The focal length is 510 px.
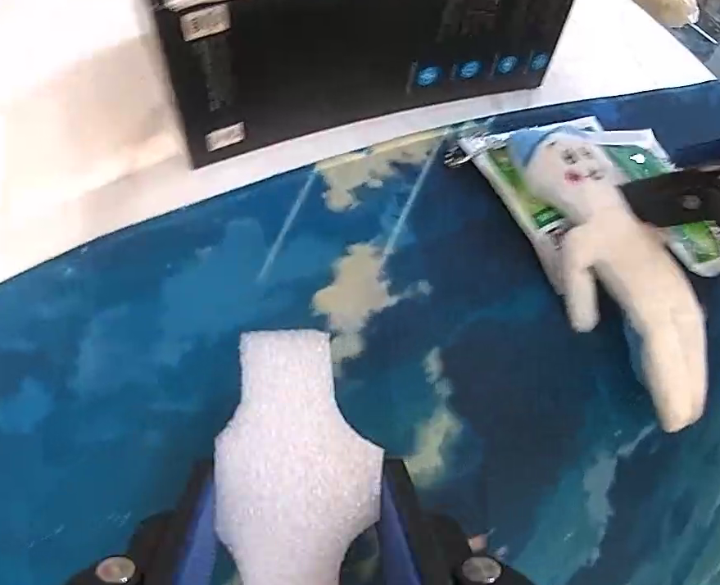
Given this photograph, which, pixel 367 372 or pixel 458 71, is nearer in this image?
pixel 367 372

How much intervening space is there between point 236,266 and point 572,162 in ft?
0.39

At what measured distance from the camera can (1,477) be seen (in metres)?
0.11

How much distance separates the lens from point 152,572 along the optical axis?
7.0 centimetres

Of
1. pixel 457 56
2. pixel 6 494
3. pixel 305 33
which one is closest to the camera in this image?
pixel 6 494

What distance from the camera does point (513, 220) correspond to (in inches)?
6.94

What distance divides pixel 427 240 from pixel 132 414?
10.8cm

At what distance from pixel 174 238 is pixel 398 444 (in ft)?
0.32

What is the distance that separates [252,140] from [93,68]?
0.11 metres

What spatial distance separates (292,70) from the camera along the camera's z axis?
151 mm

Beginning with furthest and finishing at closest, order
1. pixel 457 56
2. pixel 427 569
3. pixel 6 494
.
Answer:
pixel 457 56 → pixel 6 494 → pixel 427 569

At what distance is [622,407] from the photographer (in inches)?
5.76

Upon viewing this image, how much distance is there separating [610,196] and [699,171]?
0.04 metres

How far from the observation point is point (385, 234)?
166mm

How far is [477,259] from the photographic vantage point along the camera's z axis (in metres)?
0.17

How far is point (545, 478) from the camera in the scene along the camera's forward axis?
5.22 inches

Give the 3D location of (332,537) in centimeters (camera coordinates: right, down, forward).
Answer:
(-0.5, 5.6, 10.7)

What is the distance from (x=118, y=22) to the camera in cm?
22.5

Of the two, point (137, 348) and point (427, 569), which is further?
point (137, 348)

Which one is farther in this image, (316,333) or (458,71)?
(458,71)

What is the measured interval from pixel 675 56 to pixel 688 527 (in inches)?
12.20

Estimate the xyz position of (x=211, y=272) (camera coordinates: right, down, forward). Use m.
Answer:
(-0.046, -0.007, 0.153)

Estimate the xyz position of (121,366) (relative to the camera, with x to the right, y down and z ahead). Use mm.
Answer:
(-70, 21, 135)
